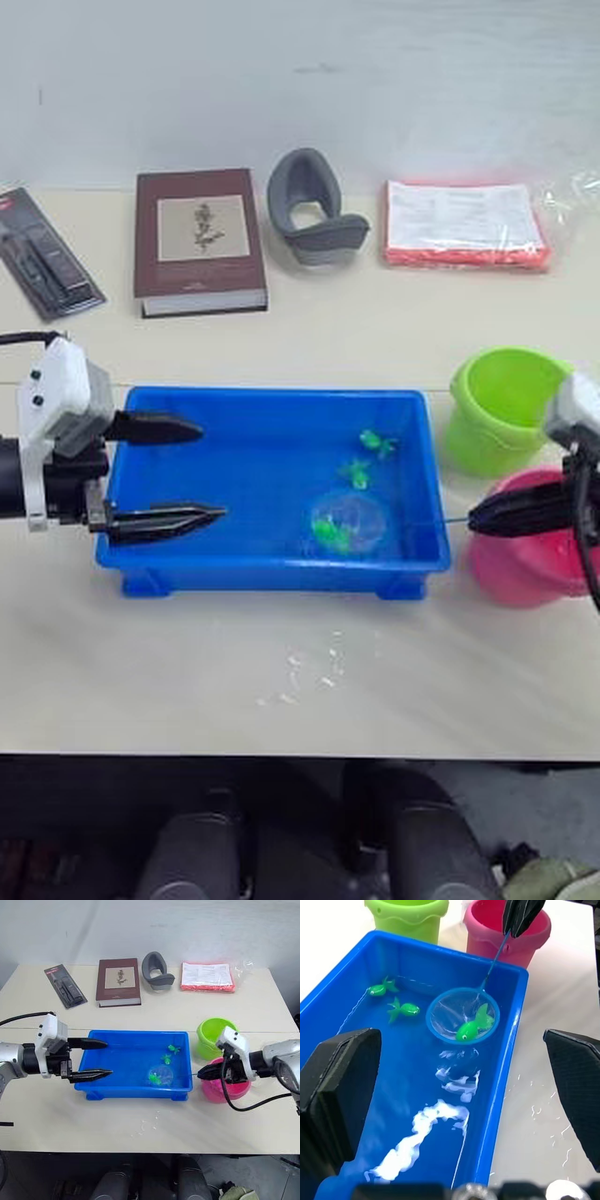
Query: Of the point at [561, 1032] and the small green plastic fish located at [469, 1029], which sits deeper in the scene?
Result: the small green plastic fish located at [469, 1029]
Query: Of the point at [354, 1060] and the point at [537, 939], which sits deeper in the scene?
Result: the point at [537, 939]
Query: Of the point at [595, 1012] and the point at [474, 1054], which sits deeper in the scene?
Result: the point at [595, 1012]
